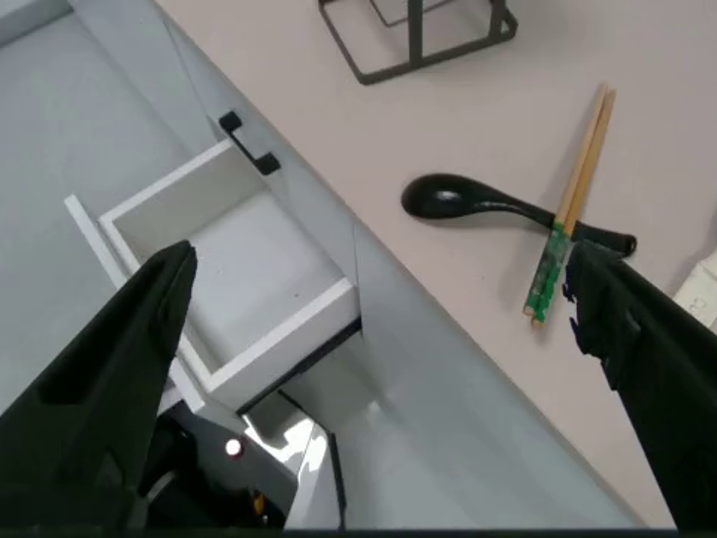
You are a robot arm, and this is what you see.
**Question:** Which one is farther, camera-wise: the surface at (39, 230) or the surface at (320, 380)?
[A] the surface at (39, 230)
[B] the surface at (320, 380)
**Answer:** [A]

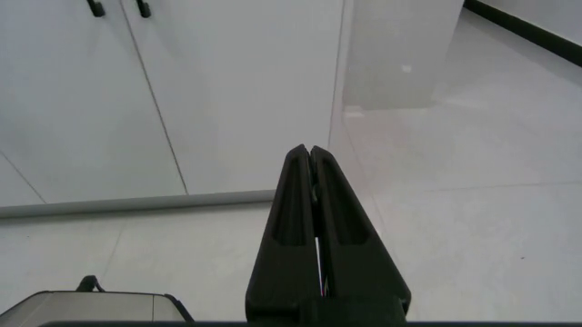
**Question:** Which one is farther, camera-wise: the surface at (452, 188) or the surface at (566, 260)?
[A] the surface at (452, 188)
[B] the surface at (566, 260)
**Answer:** [A]

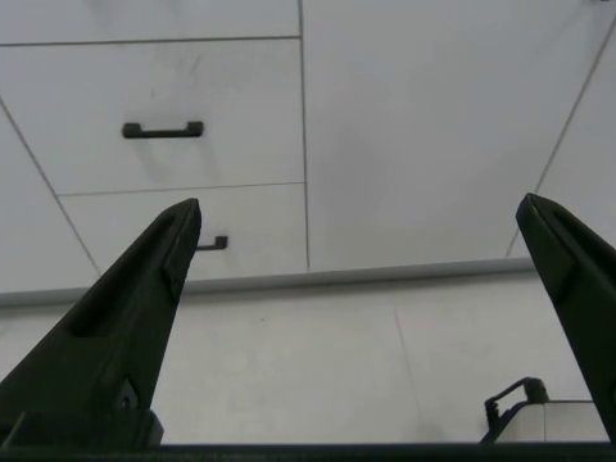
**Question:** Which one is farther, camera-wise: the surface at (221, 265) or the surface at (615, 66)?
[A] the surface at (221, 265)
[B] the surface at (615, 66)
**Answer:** [A]

